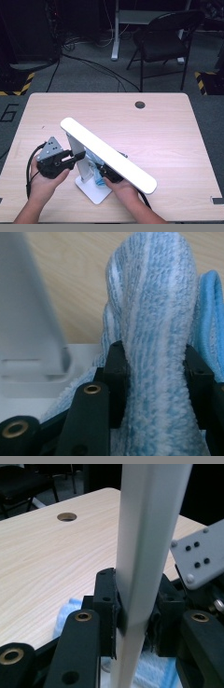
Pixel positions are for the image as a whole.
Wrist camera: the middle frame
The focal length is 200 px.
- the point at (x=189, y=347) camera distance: 0.09 metres
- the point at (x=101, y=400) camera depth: 0.06 metres
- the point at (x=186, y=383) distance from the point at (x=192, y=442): 0.02 metres
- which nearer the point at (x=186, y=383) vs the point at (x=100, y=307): the point at (x=186, y=383)
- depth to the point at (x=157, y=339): 0.08 metres
